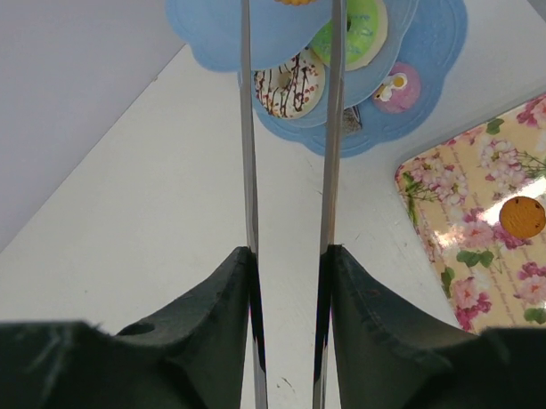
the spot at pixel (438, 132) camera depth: 16 inches
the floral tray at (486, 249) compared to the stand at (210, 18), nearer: the stand
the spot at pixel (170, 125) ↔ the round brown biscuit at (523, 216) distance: 18 inches
